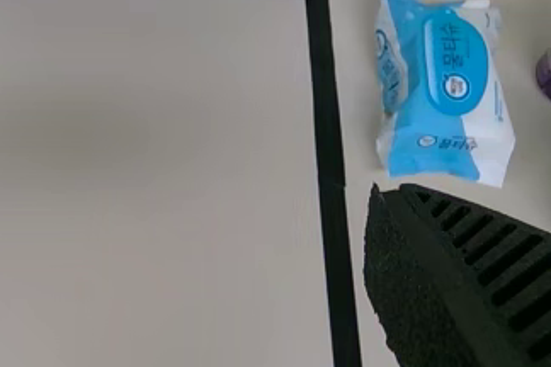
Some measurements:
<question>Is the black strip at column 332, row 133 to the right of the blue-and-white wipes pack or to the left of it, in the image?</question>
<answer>Left</answer>
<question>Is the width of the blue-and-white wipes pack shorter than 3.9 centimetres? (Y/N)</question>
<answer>N</answer>
